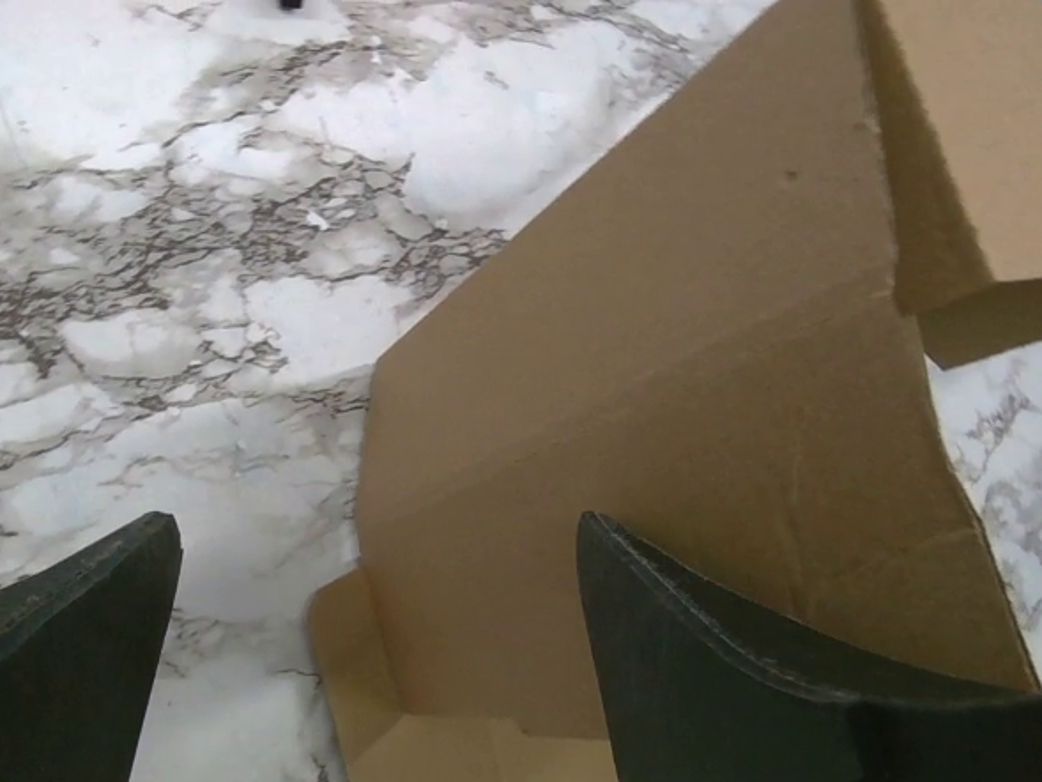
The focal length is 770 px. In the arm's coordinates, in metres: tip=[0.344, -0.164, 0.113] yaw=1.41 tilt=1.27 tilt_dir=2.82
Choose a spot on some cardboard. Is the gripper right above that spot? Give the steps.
Cardboard: pixel (871, 204)
Spot straight below the gripper: (235, 596)
Gap right in the image ≈ 0.044 m
Gap up in the image ≈ 0.037 m
Image right, in the arm's axes = (cos(yaw), sin(yaw)) = (cos(1.41), sin(1.41)) = (0.160, 0.987)
Image up, in the arm's axes = (-sin(yaw), cos(yaw)) = (-0.987, 0.160)
Move = gap right × image right + gap up × image up = 0.044 × (0.160, 0.987) + 0.037 × (-0.987, 0.160) = (-0.029, 0.049) m
Target = tip + move = (0.344, -0.164) + (-0.029, 0.049) = (0.315, -0.115) m
Length of the move = √((-0.029)² + 0.049²) = 0.057 m
Lined up (within 0.02 m)? 0.057 ≥ 0.02, so no
